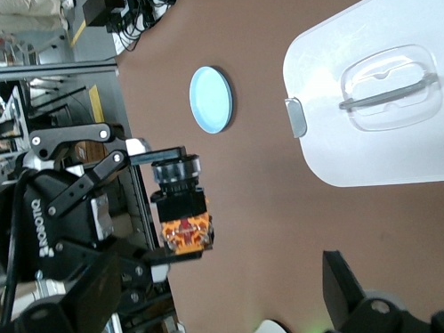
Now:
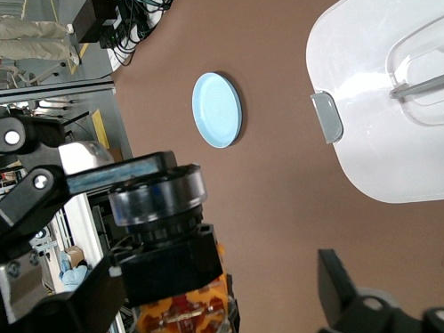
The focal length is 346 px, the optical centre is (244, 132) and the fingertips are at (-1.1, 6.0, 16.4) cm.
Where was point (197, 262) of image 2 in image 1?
[193, 204]
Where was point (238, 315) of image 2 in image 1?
[212, 233]
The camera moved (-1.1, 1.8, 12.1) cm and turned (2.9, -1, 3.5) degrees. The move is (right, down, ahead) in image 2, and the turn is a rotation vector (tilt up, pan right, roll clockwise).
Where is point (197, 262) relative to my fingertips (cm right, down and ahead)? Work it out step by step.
In image 1: (193, 204)
Lens distortion: small
Corrected for the turn = (193, 204) rotated by (-2.9, 1, -3.5) degrees = (204, 225)
Disparity in y = 225 - 262 = -37 px
Pixels from centre = 225 - 132 = 93 px
Depth = (focal length × move down - pixels from centre × move ahead) / disparity = (346 × 1.8 - 93 × 12.1) / (-37) = (622.8 - 1125.3) / (-37) = -502.5 / (-37) = 13.6 cm
Right of the camera = (x - centre x) × depth / focal length = (197 - 244) × 13.6 / 346 = -1.8 cm
Down from the camera = (y - centre y) × depth / focal length = (262 - 132) × 13.6 / 346 = 5.1 cm
Offset = (right, down, depth) - fingertips = (-1.8, 5.1, 13.6) - (-1.1, 6.0, 16.4) = (-0.7, -0.9, -2.8) cm
Between the fingers? maybe
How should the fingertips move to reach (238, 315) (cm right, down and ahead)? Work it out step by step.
In image 1: (212, 233)
Lens distortion: small
Corrected for the turn = (212, 233) rotated by (-2.9, 1, -3.5) degrees = (224, 254)
Disparity in y = 254 - 315 = -61 px
Pixels from centre = 254 - 132 = 122 px
Depth = (focal length × move down - pixels from centre × move ahead) / disparity = (346 × 1.8 - 122 × 12.1) / (-61) = (622.8 - 1476.2) / (-61) = -853.4 / (-61) = 14.0 cm
Right of the camera = (x - centre x) × depth / focal length = (238 - 244) × 14.0 / 346 = -0.2 cm
Down from the camera = (y - centre y) × depth / focal length = (315 - 132) × 14.0 / 346 = 7.4 cm
Offset = (right, down, depth) - fingertips = (-0.2, 7.4, 14.0) - (-1.1, 6.0, 16.4) = (0.9, 1.4, -2.4) cm
Between the fingers? maybe
